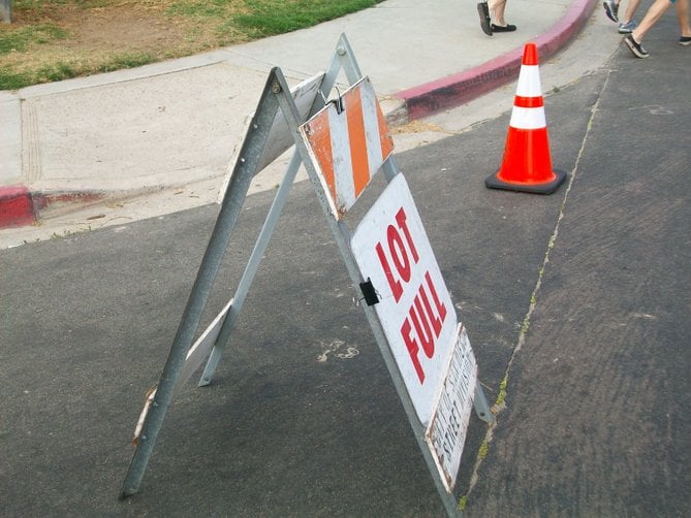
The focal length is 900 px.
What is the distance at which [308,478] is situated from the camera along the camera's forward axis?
3.13 meters

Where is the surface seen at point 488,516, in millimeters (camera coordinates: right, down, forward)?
(457, 826, 2875)

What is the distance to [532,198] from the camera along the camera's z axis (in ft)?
18.7

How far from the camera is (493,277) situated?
461cm

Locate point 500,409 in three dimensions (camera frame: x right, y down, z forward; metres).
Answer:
(0.60, 0.58, 3.47)

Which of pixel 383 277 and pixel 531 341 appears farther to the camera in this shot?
pixel 531 341

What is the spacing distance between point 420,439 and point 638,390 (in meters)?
1.31

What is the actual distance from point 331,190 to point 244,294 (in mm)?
1119

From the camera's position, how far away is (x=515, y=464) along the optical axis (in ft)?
10.3

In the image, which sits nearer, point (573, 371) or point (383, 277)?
point (383, 277)

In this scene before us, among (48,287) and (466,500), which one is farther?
(48,287)

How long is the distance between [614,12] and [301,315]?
7.78 m

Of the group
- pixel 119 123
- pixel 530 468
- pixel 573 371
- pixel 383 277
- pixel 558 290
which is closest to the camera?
pixel 383 277

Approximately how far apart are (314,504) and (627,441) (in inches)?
45.3

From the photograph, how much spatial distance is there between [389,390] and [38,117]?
4801mm

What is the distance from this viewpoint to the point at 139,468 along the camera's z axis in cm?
301

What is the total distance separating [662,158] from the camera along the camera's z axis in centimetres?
619

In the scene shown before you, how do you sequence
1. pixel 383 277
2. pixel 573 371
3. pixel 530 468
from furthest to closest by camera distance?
1. pixel 573 371
2. pixel 530 468
3. pixel 383 277

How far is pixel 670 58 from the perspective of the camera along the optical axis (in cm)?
913

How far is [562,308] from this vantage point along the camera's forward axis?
4.25m

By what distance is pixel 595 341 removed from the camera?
3929 millimetres

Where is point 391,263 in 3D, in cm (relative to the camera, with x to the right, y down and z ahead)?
(14, 1, 271)

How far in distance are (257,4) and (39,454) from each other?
8.16 m
